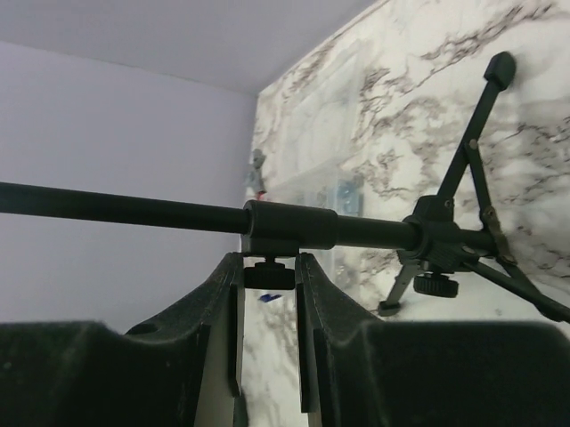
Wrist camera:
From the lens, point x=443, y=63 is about 26.2 cm away.
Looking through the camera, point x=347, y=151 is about 37.4 cm away.
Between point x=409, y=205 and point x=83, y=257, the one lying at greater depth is point x=83, y=257.
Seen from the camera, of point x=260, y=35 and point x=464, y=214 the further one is point x=260, y=35.
